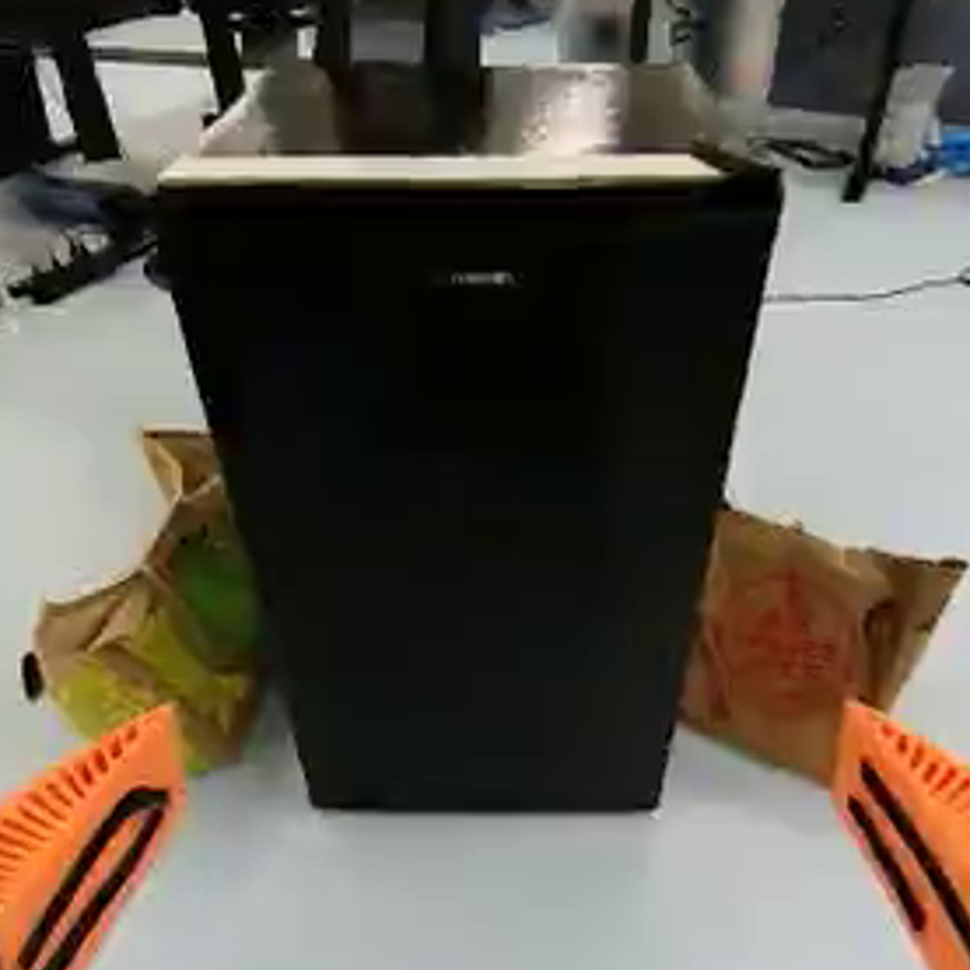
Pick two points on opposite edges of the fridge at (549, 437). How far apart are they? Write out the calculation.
Actual size ≈ 44.3 cm
Edges: (215, 437), (730, 437)
Apparent size = 730 - 215 = 515 px
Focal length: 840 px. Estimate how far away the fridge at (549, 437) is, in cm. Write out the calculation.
Distance from the camera = focal length * actual size / apparent size = 840 * 44.3 / 515 = 72.3 cm
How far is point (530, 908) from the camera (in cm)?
99.8
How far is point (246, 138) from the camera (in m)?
0.69
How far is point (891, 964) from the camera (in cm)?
94.9
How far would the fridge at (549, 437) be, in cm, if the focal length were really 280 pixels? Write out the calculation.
Distance from the camera = focal length * actual size / apparent size = 280 * 44.3 / 515 = 24.1 cm
